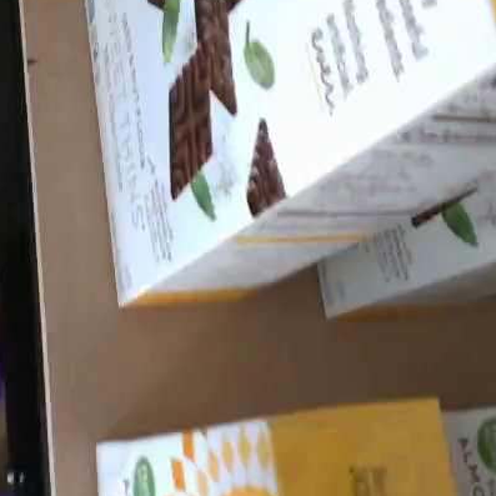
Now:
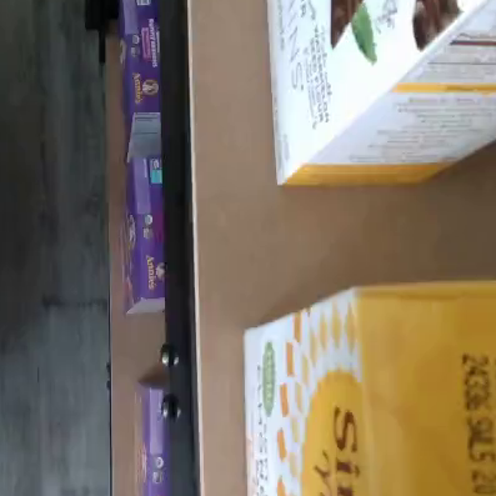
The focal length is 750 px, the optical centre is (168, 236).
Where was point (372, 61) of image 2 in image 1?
[212, 218]
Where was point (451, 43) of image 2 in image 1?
[277, 214]
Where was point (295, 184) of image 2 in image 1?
[134, 306]
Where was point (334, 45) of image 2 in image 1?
[174, 199]
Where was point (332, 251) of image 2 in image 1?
[169, 364]
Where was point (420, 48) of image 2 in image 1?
[253, 216]
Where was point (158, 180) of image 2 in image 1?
out of view
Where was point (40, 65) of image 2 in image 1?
out of view
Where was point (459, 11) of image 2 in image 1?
[285, 195]
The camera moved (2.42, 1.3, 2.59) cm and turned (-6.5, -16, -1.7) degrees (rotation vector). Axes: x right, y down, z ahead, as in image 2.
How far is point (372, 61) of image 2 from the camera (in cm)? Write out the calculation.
Same point in image 1: (212, 218)
Lens distortion: small
Corrected for the turn = (212, 218) rotated by (6.5, 16, 1.7) degrees = (435, 133)
Shift in y = 133 - 61 = 72 px
Pixels from centre = 133 - 236 = -103 px
Depth = (focal length * move down - pixels from centre * move ahead) / shift = (750 * 1.3 - (-103) * 2.59) / 72 = (975 - (-266.77)) / 72 = 1241.77 / 72 = 17.2 cm
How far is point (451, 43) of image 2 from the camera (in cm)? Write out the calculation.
Same point in image 1: (277, 214)
Lens distortion: small
Corrected for the turn = (277, 214) rotated by (6.5, 16, 1.7) degrees = (511, 129)
Shift in y = 129 - 43 = 86 px
Pixels from centre = 129 - 236 = -107 px
Depth = (focal length * move down - pixels from centre * move ahead) / shift = (750 * 1.3 - (-107) * 2.59) / 86 = (975 - (-277.13)) / 86 = 1252.13 / 86 = 14.6 cm
